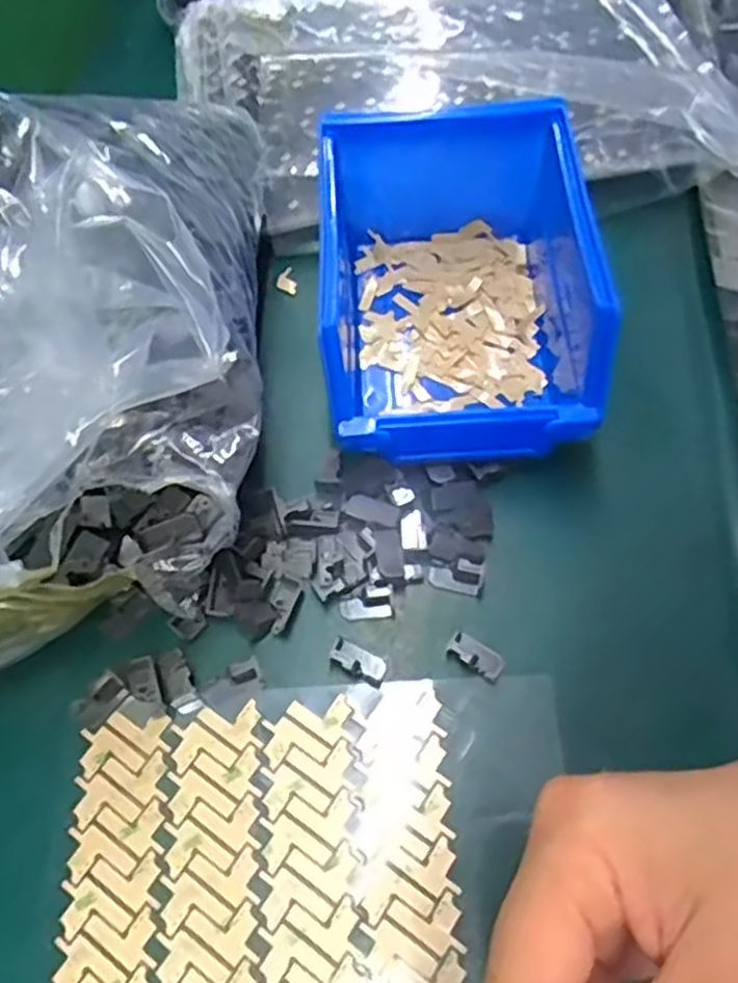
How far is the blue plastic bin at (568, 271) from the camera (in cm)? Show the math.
Opposite edges: (470, 107), (470, 462)
Actual size ≈ 15.4 cm
Apparent size = 462 - 107 = 355 px
Focal length ≈ 740 px
Depth = focal length * actual size / apparent size = 740 * 15.4 / 355 = 32.1 cm
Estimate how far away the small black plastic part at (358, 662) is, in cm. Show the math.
Opposite edges: (331, 649), (384, 677)
Actual size ≈ 2.3 cm
Apparent size = sqrt((384 - 331)^2 + (677 - 649)^2) = 60 px
Depth = focal length * actual size / apparent size = 740 * 2.3 / 60 = 28.4 cm
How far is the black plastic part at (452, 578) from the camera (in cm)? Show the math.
Opposite edges: (427, 569), (484, 580)
Actual size ≈ 2.3 cm
Apparent size = sqrt((484 - 427)^2 + (580 - 569)^2) = 58 px
Depth = focal length * actual size / apparent size = 740 * 2.3 / 58 = 29.3 cm
